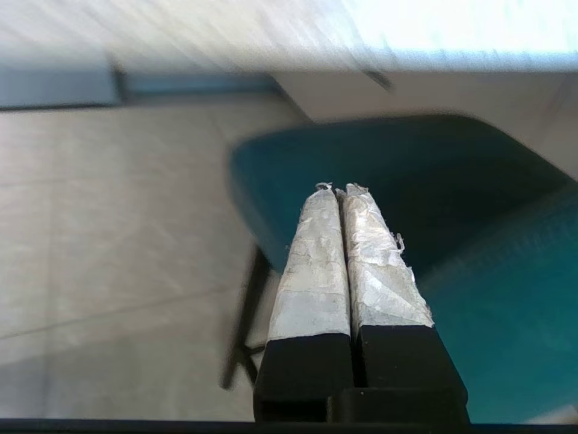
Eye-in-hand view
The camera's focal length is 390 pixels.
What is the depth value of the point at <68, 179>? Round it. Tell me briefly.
About 1.3 m from the camera.
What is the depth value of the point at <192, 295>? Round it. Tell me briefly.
About 1.0 m from the camera.
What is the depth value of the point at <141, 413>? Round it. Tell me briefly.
About 0.8 m from the camera.
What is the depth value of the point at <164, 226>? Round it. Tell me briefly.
About 1.2 m from the camera.
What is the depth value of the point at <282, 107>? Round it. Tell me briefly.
About 2.0 m from the camera.
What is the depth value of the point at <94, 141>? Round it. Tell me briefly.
About 1.5 m from the camera.
